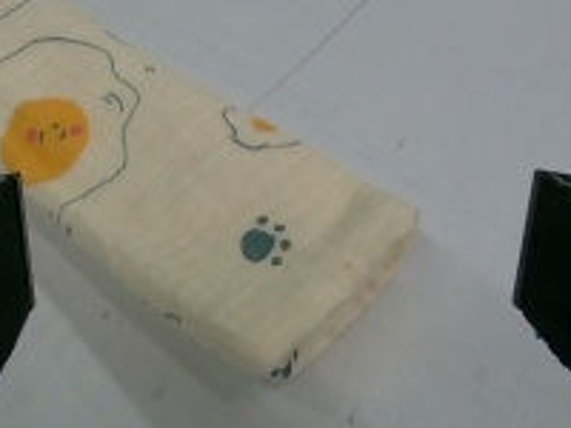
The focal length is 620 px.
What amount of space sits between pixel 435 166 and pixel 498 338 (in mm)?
63

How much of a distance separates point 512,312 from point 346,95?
0.099 m

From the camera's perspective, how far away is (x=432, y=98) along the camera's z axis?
0.240 meters

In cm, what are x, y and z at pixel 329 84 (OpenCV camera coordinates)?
(1.7, -5.1, 24.7)

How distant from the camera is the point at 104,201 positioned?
19.1 centimetres

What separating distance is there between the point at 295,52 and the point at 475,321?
12.9cm

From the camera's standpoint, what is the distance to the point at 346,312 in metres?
0.189

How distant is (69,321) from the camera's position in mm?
197

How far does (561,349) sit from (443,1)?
0.206 m

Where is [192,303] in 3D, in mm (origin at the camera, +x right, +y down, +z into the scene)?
(-25, 24, 168)

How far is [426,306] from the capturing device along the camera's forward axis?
7.70 inches

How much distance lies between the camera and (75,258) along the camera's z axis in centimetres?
20.9

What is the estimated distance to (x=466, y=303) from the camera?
195 millimetres

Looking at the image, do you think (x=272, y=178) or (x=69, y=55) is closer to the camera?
(x=272, y=178)

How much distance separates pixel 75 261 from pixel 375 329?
0.334 feet

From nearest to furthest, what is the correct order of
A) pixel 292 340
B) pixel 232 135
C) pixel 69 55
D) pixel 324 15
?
pixel 292 340 < pixel 232 135 < pixel 69 55 < pixel 324 15

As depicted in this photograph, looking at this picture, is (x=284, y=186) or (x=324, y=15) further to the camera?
(x=324, y=15)

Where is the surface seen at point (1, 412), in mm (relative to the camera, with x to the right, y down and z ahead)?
(-86, 60, 182)

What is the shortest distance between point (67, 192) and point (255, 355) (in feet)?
0.275

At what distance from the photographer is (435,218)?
0.696 feet

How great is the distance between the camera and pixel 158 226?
0.184 meters

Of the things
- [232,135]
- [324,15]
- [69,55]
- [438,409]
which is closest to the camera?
[438,409]

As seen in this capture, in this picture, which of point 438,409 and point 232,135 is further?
point 232,135
